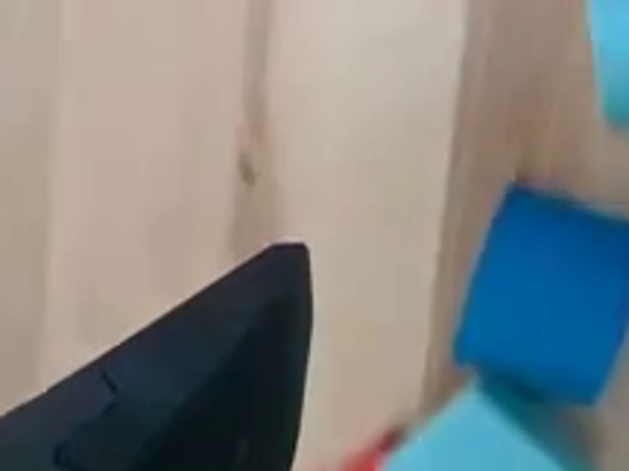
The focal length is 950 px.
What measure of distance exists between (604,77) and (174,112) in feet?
0.32

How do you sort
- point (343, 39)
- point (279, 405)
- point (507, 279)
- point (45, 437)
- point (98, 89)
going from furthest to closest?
point (98, 89) → point (343, 39) → point (507, 279) → point (279, 405) → point (45, 437)

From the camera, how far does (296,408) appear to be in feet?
0.35

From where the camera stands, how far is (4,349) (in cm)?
24.2

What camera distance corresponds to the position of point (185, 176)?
21.8 cm

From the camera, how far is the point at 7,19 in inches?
8.79

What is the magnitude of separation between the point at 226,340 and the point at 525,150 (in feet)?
0.41

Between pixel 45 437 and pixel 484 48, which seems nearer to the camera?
pixel 45 437

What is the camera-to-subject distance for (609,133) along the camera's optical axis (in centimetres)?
18.7

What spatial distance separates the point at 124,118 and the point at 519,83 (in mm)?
90

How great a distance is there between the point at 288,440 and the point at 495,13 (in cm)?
11.7

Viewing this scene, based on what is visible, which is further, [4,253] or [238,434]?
[4,253]

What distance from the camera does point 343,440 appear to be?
0.721 ft

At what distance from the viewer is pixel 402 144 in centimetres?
20.1

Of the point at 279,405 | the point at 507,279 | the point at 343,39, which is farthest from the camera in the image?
the point at 343,39

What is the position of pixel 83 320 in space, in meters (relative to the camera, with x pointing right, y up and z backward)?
(-0.053, -0.019, -0.234)

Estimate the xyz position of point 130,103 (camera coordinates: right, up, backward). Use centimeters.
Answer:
(-4.1, 3.0, -21.8)

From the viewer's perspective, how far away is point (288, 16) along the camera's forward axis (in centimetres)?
20.3

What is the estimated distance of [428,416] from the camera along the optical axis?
21.3cm

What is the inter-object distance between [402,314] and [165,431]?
144mm

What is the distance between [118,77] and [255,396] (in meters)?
0.14

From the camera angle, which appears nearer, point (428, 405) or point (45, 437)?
point (45, 437)

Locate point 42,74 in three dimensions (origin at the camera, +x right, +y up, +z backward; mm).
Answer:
(-62, 37, -223)
